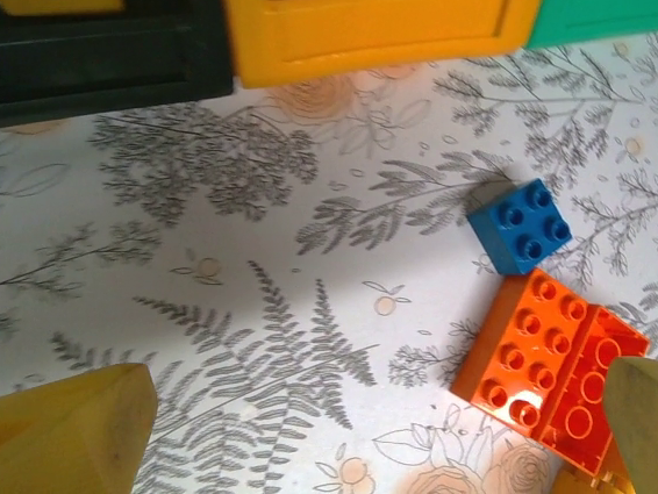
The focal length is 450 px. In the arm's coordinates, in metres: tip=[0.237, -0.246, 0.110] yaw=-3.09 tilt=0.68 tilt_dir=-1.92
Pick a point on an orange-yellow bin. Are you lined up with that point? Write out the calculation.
Orange-yellow bin: at (378, 35)
Going straight down, the gripper lands at: (308, 339)
Gap right in the picture ≈ 0.018 m
Gap up in the picture ≈ 0.111 m
Picture right, in the arm's axes = (cos(yaw), sin(yaw)) = (cos(-3.09), sin(-3.09)) = (-0.999, -0.052)
Picture up, in the arm's axes = (-sin(yaw), cos(yaw)) = (0.052, -0.999)
Move = gap right × picture right + gap up × picture up = 0.018 × (-0.999, -0.052) + 0.111 × (0.052, -0.999) = (-0.012, -0.112) m
Target = tip + move = (0.237, -0.246) + (-0.012, -0.112) = (0.225, -0.358) m
Distance to move = √((-0.012)² + (-0.112)²) = 0.113 m
Lined up (within 0.02 m)? 0.113 ≥ 0.02, so no
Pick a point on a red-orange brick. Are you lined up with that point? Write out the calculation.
Red-orange brick: at (550, 358)
Going straight down, the gripper lands at: (308, 339)
Gap right in the picture ≈ 0.099 m
Gap up in the picture ≈ -0.011 m
Picture right, in the arm's axes = (cos(yaw), sin(yaw)) = (cos(-3.09), sin(-3.09)) = (-0.999, -0.052)
Picture up, in the arm's axes = (-sin(yaw), cos(yaw)) = (0.052, -0.999)
Move = gap right × picture right + gap up × picture up = 0.099 × (-0.999, -0.052) + (-0.011) × (0.052, -0.999) = (-0.099, 0.006) m
Target = tip + move = (0.237, -0.246) + (-0.099, 0.006) = (0.138, -0.240) m
Distance to move = √((-0.099)² + 0.006²) = 0.099 m
Lined up (within 0.02 m)? 0.099 ≥ 0.02, so no
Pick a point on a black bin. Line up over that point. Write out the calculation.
Black bin: at (99, 57)
Going straight down, the gripper lands at: (308, 339)
Gap right in the picture ≈ -0.071 m
Gap up in the picture ≈ 0.090 m
Picture right, in the arm's axes = (cos(yaw), sin(yaw)) = (cos(-3.09), sin(-3.09)) = (-0.999, -0.052)
Picture up, in the arm's axes = (-sin(yaw), cos(yaw)) = (0.052, -0.999)
Move = gap right × picture right + gap up × picture up = -0.071 × (-0.999, -0.052) + 0.090 × (0.052, -0.999) = (0.076, -0.086) m
Target = tip + move = (0.237, -0.246) + (0.076, -0.086) = (0.313, -0.332) m
Distance to move = √(0.076² + (-0.086)²) = 0.115 m
Lined up to begin with (within 0.02 m)? 0.115 ≥ 0.02, so no
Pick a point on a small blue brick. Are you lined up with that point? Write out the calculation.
Small blue brick: at (520, 226)
Going straight down, the gripper lands at: (308, 339)
Gap right in the picture ≈ 0.084 m
Gap up in the picture ≈ 0.044 m
Picture right, in the arm's axes = (cos(yaw), sin(yaw)) = (cos(-3.09), sin(-3.09)) = (-0.999, -0.052)
Picture up, in the arm's axes = (-sin(yaw), cos(yaw)) = (0.052, -0.999)
Move = gap right × picture right + gap up × picture up = 0.084 × (-0.999, -0.052) + 0.044 × (0.052, -0.999) = (-0.082, -0.048) m
Target = tip + move = (0.237, -0.246) + (-0.082, -0.048) = (0.155, -0.294) m
Distance to move = √((-0.082)² + (-0.048)²) = 0.095 m
Lined up (within 0.02 m)? 0.095 ≥ 0.02, so no
